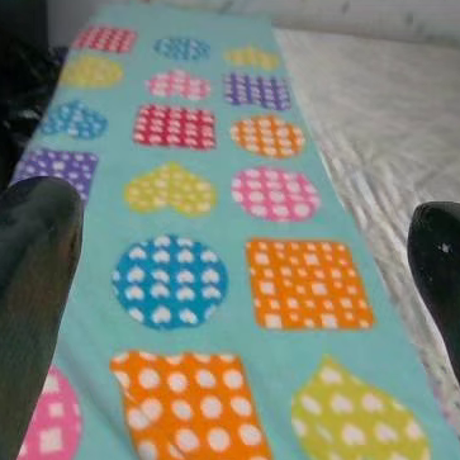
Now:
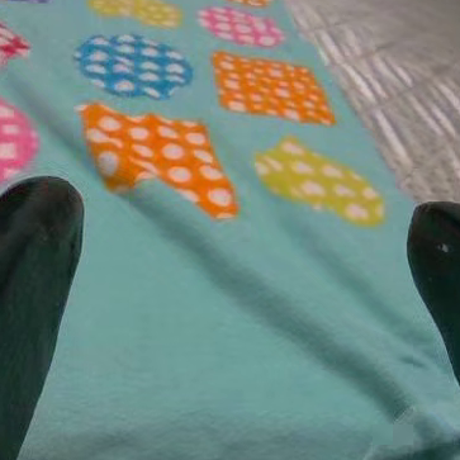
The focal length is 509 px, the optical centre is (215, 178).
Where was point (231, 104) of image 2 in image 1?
[267, 319]
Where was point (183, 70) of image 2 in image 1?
[218, 277]
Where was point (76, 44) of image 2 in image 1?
[114, 261]
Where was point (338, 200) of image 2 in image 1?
[381, 450]
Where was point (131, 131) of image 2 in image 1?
[170, 380]
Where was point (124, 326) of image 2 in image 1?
out of view
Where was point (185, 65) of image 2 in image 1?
[220, 269]
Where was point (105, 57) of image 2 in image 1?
[142, 275]
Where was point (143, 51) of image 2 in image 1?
[179, 256]
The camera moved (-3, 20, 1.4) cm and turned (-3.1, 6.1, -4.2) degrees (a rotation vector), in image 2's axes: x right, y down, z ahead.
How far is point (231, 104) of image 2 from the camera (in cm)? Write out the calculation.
Same point in image 1: (267, 319)
Lens distortion: small
Corrected for the turn = (267, 319) rotated by (3.1, -6.1, 4.2) degrees = (203, 291)
Disparity in y = 291 - 104 = 187 px
Pixels from centre = 291 - 178 = 113 px
Depth = (focal length × move down - pixels from centre × move ahead) / disparity = (509 × 20 - 113 × 1.4) / 187 = (10180 - 158.2) / 187 = 10021.8 / 187 = 53.6 cm
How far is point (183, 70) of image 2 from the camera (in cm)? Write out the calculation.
Same point in image 1: (218, 277)
Lens distortion: small
Corrected for the turn = (218, 277) rotated by (3.1, -6.1, 4.2) degrees = (158, 247)
Disparity in y = 247 - 70 = 177 px
Pixels from centre = 247 - 178 = 69 px
Depth = (focal length × move down - pixels from centre × move ahead) / disparity = (509 × 20 - 69 × 1.4) / 177 = (10180 - 96.6) / 177 = 10083.4 / 177 = 57.0 cm
